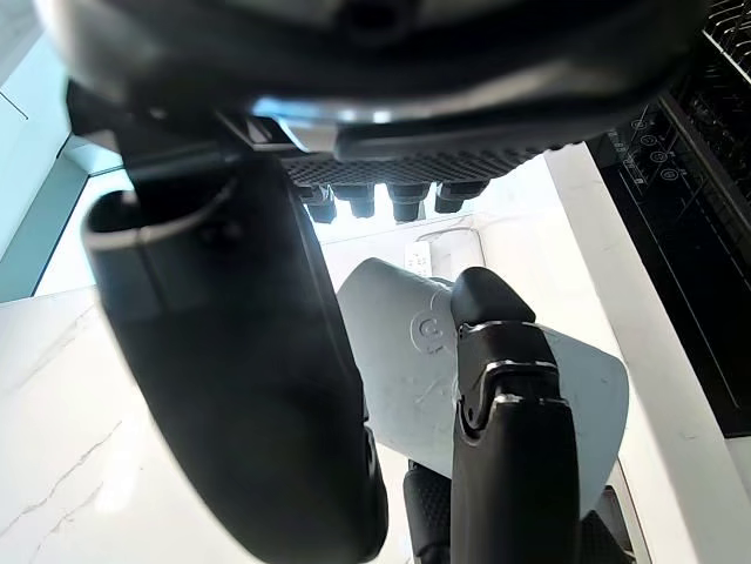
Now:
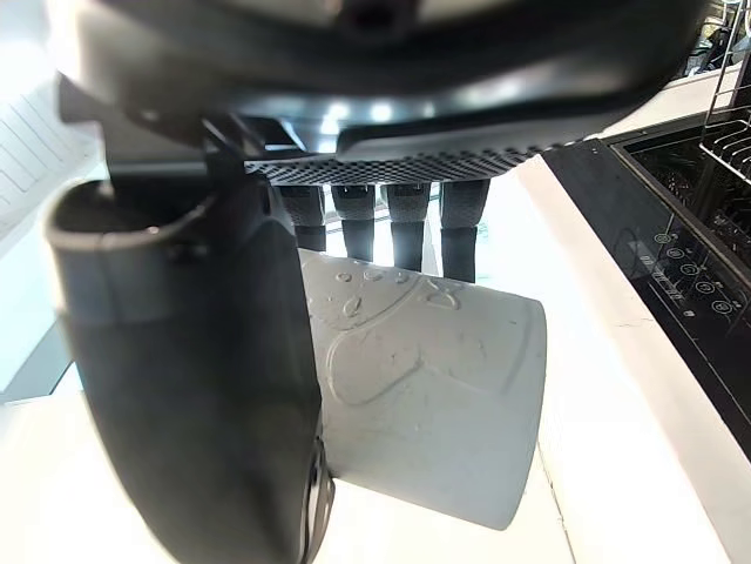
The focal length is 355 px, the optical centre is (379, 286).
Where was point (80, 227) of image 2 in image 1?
on the gripper
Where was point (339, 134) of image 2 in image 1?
on the gripper
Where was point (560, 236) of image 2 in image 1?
hidden
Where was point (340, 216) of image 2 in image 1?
hidden
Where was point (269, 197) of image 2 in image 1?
on the gripper
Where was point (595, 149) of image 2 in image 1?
hidden
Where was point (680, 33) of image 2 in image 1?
on the gripper
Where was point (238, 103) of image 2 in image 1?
on the gripper
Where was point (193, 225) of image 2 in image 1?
on the gripper
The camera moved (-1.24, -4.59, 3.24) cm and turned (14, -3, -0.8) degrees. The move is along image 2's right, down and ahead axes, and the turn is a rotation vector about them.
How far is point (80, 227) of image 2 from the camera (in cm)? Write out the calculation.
Match in image 1: it moves with the camera, so can't triangulate
Depth: about 4.4 cm
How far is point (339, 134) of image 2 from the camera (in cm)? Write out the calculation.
Match in image 1: it moves with the camera, so can't triangulate
Depth: about 6.0 cm
